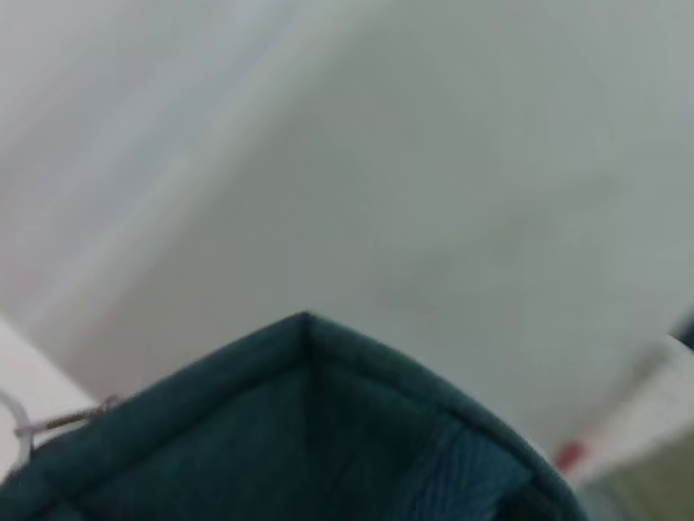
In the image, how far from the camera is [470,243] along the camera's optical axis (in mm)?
1521

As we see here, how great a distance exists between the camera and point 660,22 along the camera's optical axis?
4.781 ft

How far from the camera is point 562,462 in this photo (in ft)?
5.189

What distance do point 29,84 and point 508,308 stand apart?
94.2 cm

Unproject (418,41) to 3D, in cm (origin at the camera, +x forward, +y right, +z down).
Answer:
(147.4, 10.2, -31.6)

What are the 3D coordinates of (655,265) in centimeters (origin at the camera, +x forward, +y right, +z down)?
(152.8, 46.1, 0.8)

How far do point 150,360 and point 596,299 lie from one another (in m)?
0.667

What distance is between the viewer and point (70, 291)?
4.291 feet

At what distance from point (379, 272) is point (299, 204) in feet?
0.506

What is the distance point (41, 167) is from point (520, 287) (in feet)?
2.730

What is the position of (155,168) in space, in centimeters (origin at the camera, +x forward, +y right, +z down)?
(118.5, -21.7, -10.4)

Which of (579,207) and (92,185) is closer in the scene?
(92,185)

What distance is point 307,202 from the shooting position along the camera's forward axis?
1508mm

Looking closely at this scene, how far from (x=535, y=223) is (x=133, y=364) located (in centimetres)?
62.6

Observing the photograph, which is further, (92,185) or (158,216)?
(158,216)

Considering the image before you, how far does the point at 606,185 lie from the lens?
4.944 feet

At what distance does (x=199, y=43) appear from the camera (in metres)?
0.964

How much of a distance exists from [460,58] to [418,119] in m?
0.107

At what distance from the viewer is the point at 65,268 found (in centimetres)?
121.3

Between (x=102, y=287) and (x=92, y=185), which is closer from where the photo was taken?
(x=92, y=185)

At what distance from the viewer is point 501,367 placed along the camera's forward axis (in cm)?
155.0
